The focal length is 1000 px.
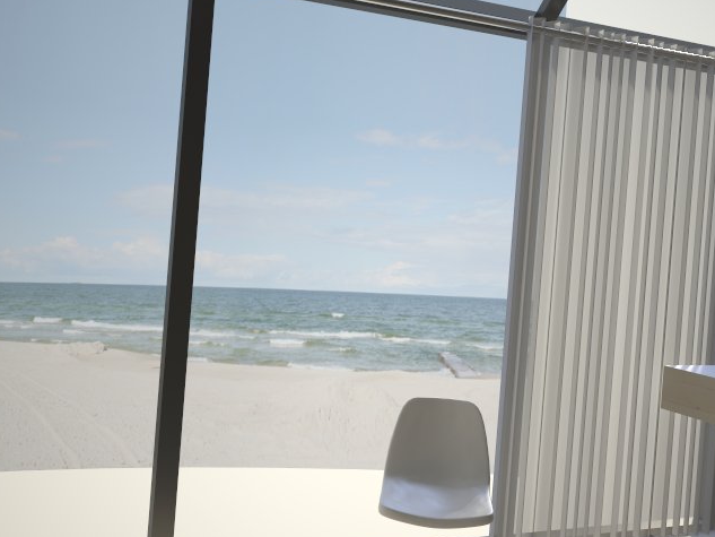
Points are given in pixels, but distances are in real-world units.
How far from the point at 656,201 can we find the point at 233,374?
10465 millimetres

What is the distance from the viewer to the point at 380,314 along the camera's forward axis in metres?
14.3

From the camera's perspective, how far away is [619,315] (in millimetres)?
4058

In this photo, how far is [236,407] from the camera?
46.0ft

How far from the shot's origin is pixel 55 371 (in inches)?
524

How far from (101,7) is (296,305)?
15.6ft

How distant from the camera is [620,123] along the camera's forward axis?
399 cm

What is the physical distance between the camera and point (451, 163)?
14.3m

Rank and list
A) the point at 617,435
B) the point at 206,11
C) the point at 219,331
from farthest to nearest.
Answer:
the point at 219,331 → the point at 617,435 → the point at 206,11

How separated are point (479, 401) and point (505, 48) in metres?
5.13

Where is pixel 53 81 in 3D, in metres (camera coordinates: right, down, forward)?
(-3.90, -2.40, 13.02)

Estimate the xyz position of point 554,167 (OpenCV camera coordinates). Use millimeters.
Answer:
(769, -393, 3860)

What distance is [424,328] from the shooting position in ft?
47.2

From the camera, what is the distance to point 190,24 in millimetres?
3351

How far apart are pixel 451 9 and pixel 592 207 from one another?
991mm

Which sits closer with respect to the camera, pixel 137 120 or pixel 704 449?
pixel 704 449

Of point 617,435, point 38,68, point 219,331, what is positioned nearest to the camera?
point 617,435

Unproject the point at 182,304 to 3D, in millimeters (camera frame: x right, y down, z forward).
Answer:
(-587, 120, 3419)

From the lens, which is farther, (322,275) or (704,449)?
(322,275)

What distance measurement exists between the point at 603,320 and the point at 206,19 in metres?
1.92

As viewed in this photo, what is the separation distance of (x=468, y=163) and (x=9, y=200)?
617cm

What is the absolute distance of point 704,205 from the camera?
420cm
